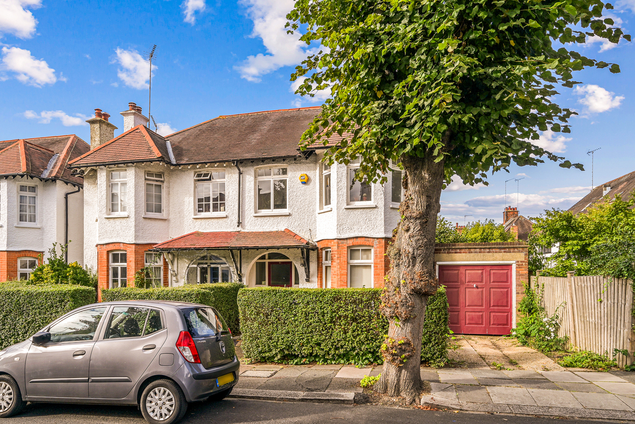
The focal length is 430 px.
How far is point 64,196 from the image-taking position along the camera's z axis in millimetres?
17906

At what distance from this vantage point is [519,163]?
6.89 metres

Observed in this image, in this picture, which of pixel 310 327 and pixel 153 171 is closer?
pixel 310 327

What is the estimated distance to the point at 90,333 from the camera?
608 cm

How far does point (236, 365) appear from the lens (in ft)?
21.0

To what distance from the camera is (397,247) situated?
695 centimetres

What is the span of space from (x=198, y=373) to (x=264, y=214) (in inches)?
386

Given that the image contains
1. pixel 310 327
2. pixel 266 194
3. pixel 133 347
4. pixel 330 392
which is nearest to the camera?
pixel 133 347

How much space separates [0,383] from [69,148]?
16.3 meters

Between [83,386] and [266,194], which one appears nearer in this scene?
[83,386]

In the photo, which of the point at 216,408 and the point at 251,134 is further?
the point at 251,134

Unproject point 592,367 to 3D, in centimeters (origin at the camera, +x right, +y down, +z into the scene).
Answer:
(522, 295, 813)

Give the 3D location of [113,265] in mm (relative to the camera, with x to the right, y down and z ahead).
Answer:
(-7463, 1944, 15664)

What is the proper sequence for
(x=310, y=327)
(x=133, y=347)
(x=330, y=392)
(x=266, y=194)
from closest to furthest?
(x=133, y=347) < (x=330, y=392) < (x=310, y=327) < (x=266, y=194)

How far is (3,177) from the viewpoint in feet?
56.2

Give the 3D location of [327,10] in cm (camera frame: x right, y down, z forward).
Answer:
(17, -343, 731)

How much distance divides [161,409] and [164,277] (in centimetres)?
1082

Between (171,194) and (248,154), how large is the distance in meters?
3.43

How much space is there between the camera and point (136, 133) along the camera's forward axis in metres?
16.7

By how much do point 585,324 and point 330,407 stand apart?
224 inches

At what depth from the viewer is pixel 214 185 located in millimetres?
15883

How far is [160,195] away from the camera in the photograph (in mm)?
16047

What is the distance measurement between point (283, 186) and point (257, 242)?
2.31m
